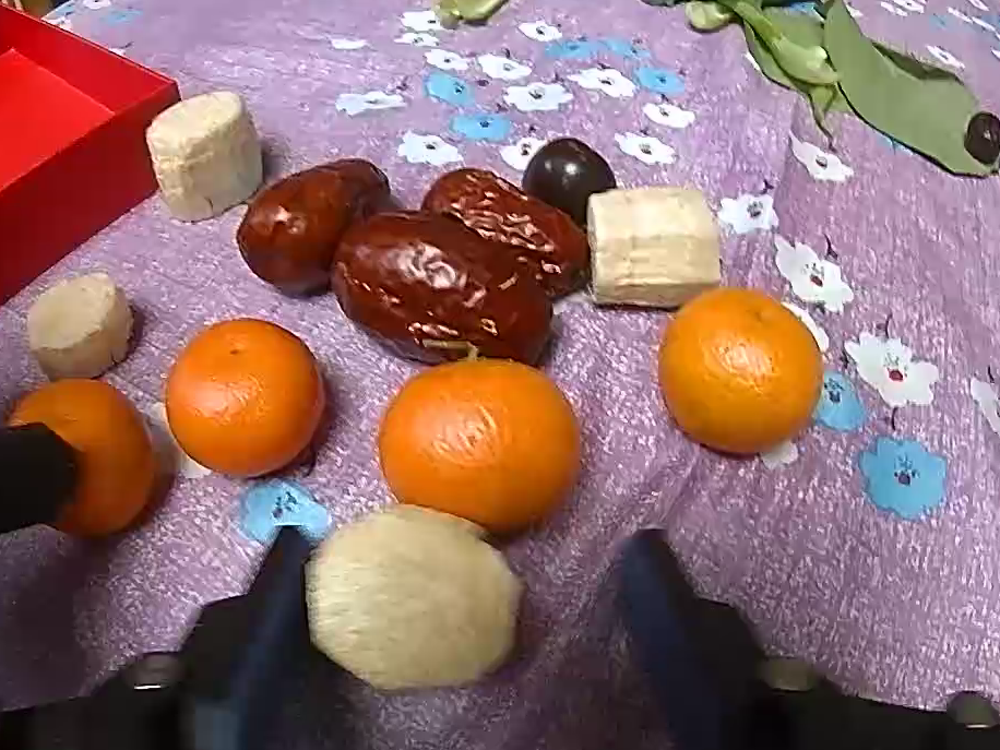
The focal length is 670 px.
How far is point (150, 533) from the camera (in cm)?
13.2
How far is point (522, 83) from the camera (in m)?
0.243
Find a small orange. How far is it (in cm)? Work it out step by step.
Pixel: (241, 389)
Opposite edges: (209, 468), (280, 327)
Size in pixels = sqrt((280 - 209)**2 + (468 - 327)**2) = 158 px
Physical size ~ 3.2 cm
Depth = focal length * physical size / size in pixels = 670 * 3.2 / 158 = 13.6 cm
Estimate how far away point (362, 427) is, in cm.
14.7
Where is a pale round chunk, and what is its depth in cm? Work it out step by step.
Pixel: (411, 602)
Opposite edges: (307, 598), (519, 598)
Size in pixels = 519 - 307 = 212 px
Physical size ~ 3.3 cm
Depth = focal length * physical size / size in pixels = 670 * 3.3 / 212 = 10.4 cm
